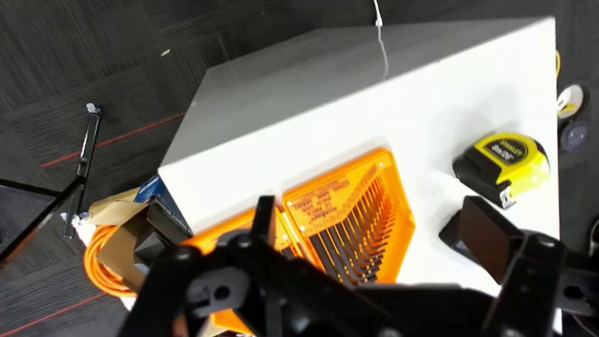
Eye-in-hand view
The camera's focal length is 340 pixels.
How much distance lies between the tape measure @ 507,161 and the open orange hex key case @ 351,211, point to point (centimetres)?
About 17.3 cm, straight-line.
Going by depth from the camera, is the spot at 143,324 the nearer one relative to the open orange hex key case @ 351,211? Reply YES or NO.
YES
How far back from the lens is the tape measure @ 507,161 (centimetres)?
Somewhere near 36.1 cm.
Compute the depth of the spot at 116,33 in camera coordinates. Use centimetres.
The depth is 124.4 cm.
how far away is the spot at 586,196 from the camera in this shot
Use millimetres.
Roughly 2035 mm from the viewpoint.
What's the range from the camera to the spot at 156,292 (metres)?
I'd estimate 0.091 m.
